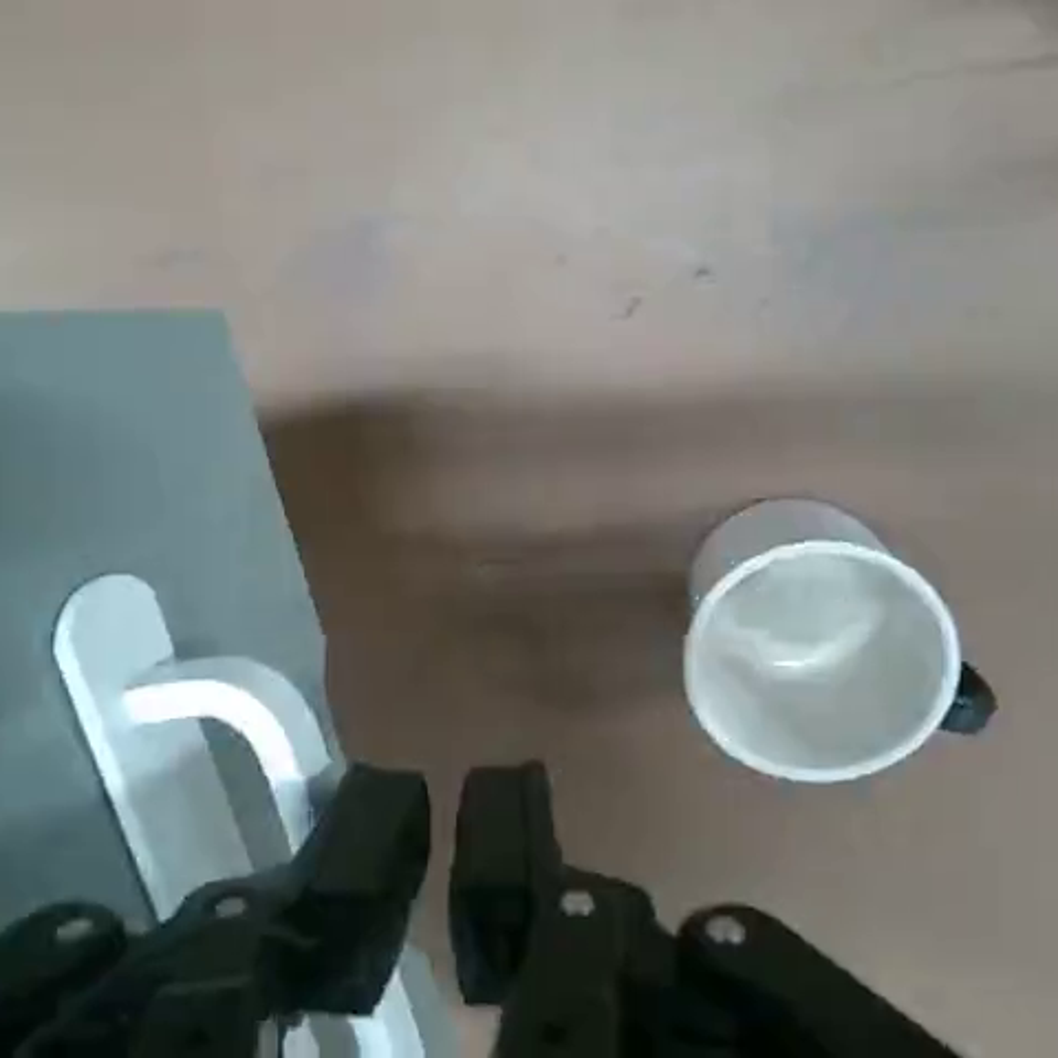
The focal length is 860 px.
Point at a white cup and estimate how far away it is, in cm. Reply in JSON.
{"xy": [821, 660], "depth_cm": 39.0}
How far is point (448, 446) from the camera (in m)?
0.398
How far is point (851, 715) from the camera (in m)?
0.344
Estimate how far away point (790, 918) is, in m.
0.434
